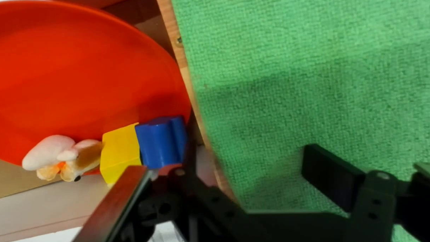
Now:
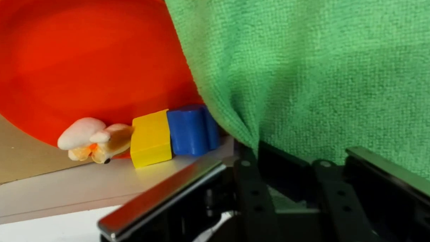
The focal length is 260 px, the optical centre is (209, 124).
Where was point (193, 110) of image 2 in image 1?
[161, 124]
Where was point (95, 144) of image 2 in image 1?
[64, 162]
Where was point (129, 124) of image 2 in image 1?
[99, 140]
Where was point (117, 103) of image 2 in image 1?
[85, 119]
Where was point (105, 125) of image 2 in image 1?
[74, 142]
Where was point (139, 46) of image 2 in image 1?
[102, 62]
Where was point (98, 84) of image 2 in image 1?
[63, 101]
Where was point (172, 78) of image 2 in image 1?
[140, 92]
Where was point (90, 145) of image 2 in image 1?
[58, 163]
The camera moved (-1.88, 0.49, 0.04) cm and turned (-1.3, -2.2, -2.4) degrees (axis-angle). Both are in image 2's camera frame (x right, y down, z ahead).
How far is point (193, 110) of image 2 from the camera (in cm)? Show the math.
Same point in image 1: (161, 124)
Lens distortion: small
Corrected for the turn = (161, 124) rotated by (1.3, 2.2, 2.4) degrees = (171, 116)
Disparity in x = 171 - 193 = -22 px
Pixels from centre = 171 - 209 = -38 px
Depth = (focal length × move right - pixels from centre × move ahead) / disparity = (260 × (-1.88) - (-38) × 0.04) / (-22) = (-488.8 - (-1.52)) / (-22) = -487.28 / (-22) = 22.1 cm
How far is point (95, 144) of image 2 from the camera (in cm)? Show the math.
Same point in image 1: (64, 162)
Lens distortion: small
Corrected for the turn = (64, 162) rotated by (1.3, 2.2, 2.4) degrees = (76, 150)
Disparity in x = 76 - 95 = -19 px
Pixels from centre = 76 - 209 = -133 px
Depth = (focal length × move right - pixels from centre × move ahead) / disparity = (260 × (-1.88) - (-133) × 0.04) / (-19) = (-488.8 - (-5.32)) / (-19) = -483.48 / (-19) = 25.4 cm
